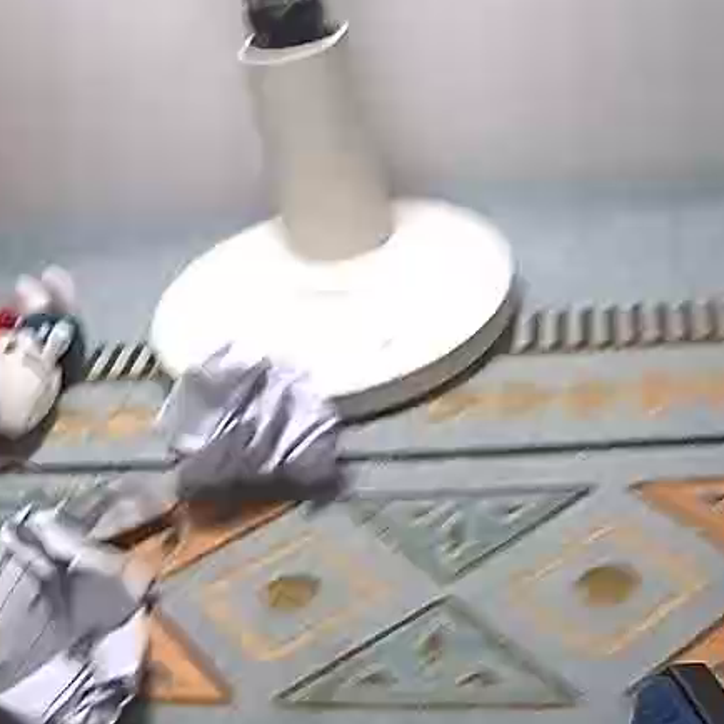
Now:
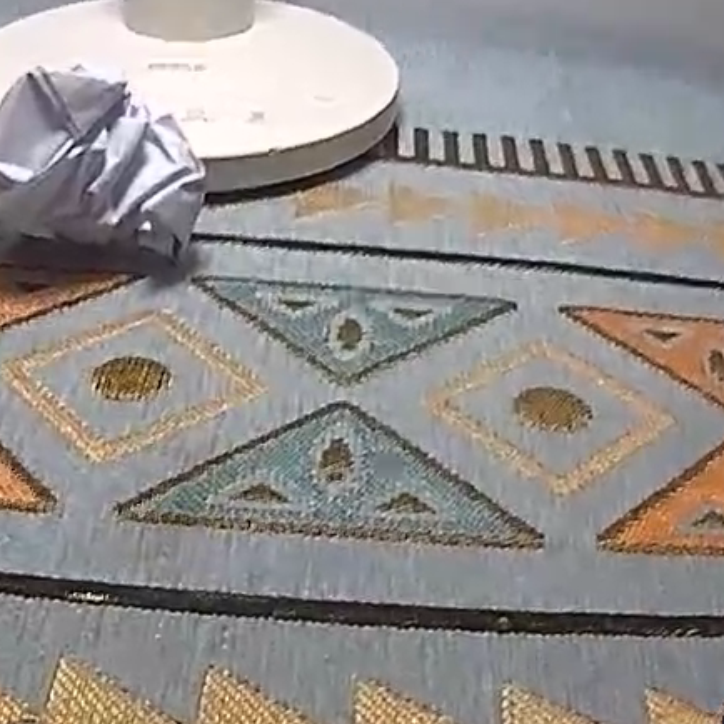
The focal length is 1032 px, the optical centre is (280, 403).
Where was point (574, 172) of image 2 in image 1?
[665, 335]
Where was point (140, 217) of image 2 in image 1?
[290, 464]
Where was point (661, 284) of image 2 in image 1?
[723, 444]
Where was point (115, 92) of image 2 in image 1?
[257, 369]
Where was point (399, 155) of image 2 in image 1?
[515, 348]
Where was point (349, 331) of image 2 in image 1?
[455, 533]
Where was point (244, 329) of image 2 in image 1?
[375, 542]
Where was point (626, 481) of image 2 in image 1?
[657, 641]
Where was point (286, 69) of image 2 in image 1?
[412, 287]
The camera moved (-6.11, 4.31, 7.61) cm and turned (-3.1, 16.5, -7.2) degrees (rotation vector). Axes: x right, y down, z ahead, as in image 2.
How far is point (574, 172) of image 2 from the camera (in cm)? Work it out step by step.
Same point in image 1: (665, 335)
Lens distortion: too large to triangulate
Depth ≈ 33.7 cm
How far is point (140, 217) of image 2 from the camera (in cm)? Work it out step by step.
Same point in image 1: (290, 464)
Lens distortion: small
Corrected for the turn = (290, 464) rotated by (3.1, -16.5, 7.2) degrees = (-18, 391)
Parallax in y = 391 − 217 = 174 px
Pixels from centre = 391 − 403 = -12 px
Depth = (focal length × move down − pixels from centre × move ahead) / parallax = (1032 × 4.31 − (-12) × 7.61) / 174 = (4447.92 − (-91.32)) / 174 = 4539.24 / 174 = 26.1 cm
